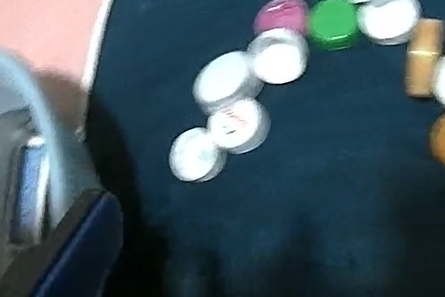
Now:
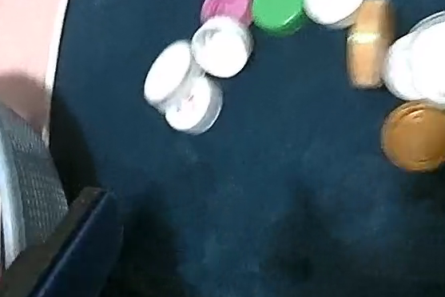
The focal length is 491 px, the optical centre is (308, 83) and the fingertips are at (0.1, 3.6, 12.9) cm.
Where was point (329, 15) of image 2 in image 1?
[383, 33]
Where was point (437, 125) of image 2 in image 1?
out of view
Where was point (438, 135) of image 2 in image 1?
out of view
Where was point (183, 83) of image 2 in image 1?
[238, 88]
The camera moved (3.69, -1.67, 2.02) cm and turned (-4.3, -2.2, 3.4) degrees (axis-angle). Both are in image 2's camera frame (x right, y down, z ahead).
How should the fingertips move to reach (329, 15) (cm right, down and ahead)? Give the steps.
Match in image 1: (383, 33)
Lens distortion: small
Without the rotation = (383, 33) rotated by (4.3, 2.2, -3.4) degrees = (399, -10)
Shift in x = 399 − 329 = 70 px
Pixels from centre = 399 − 308 = 91 px
Depth = (focal length × move right − pixels from centre × move ahead) / shift = (491 × 3.69 − 91 × 2.02) / 70 = (1811.79 − 183.82) / 70 = 1627.97 / 70 = 23.3 cm
Right of the camera = (x − centre x) × depth / focal length = (329 − 308) × 23.3 / 491 = 1.0 cm
Down from the camera = (y − centre y) × depth / focal length = (15 − 83) × 23.3 / 491 = -3.2 cm
Offset = (right, down, depth) − fingertips = (1.0, -3.2, 23.3) − (0.1, 3.6, 12.9) = (0.9, -6.8, 10.4) cm
Would the fingertips close on that exact spot? no
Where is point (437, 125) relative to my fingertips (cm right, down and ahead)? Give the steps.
Match in image 1: out of view, so can't triangulate
Depth ≈ 19.0 cm
Right of the camera = (x − centre x) × depth / focal length = (437 − 308) × 19.0 / 491 = 5.0 cm
Down from the camera = (y − centre y) × depth / focal length = (125 − 83) × 19.0 / 491 = 1.6 cm
Offset = (right, down, depth) − fingertips = (5.0, 1.6, 19.0) − (0.1, 3.6, 12.9) = (4.9, -2.0, 6.1) cm
Would the fingertips close on that exact spot? no
